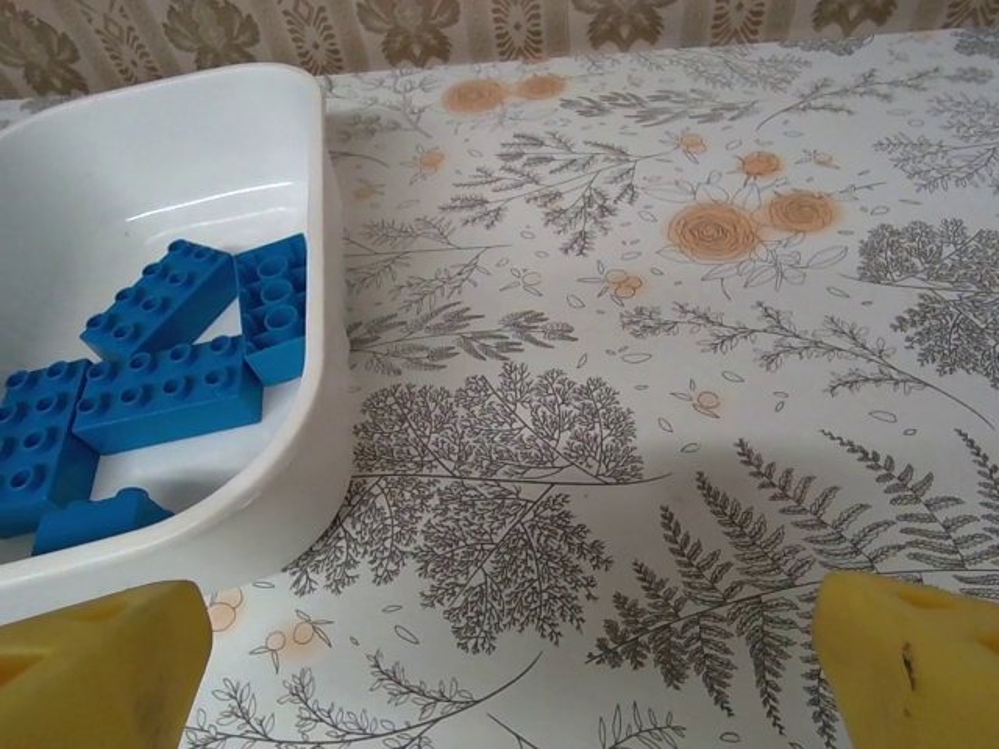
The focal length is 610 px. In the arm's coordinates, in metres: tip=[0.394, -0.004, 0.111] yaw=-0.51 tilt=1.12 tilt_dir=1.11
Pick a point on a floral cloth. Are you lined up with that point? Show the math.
Floral cloth: at (675, 303)
Going straight down, the gripper lands at: (551, 719)
Gap right in the image ≈ 0.062 m
Gap up in the image ≈ 0.150 m
Image right, in the arm's axes = (cos(yaw), sin(yaw)) = (cos(-0.51), sin(-0.51)) = (0.873, -0.488)
Image up, in the arm's axes = (-sin(yaw), cos(yaw)) = (0.488, 0.873)
Move = gap right * image right + gap up * image up = 0.062 * (0.873, -0.488) + 0.150 * (0.488, 0.873) = (0.127, 0.101) m
Target = tip + move = (0.394, -0.004) + (0.127, 0.101) = (0.521, 0.097) m
Length of the move = sqrt(0.127^2 + 0.101^2) = 0.162 m
Lined up (within 0.02 m)? 0.162 >= 0.02, so no
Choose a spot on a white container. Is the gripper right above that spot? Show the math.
White container: at (209, 156)
Going straight down, the gripper lands at: (551, 719)
Gap right in the image ≈ -0.154 m
Gap up in the image ≈ 0.249 m
Image right, in the arm's axes = (cos(yaw), sin(yaw)) = (cos(-0.51), sin(-0.51)) = (0.873, -0.488)
Image up, in the arm's axes = (-sin(yaw), cos(yaw)) = (0.488, 0.873)
Move = gap right * image right + gap up * image up = -0.154 * (0.873, -0.488) + 0.249 * (0.488, 0.873) = (-0.013, 0.293) m
Target = tip + move = (0.394, -0.004) + (-0.013, 0.293) = (0.381, 0.289) m
Length of the move = sqrt((-0.013)^2 + 0.293^2) = 0.293 m
Lined up (within 0.02 m)? 0.293 >= 0.02, so no
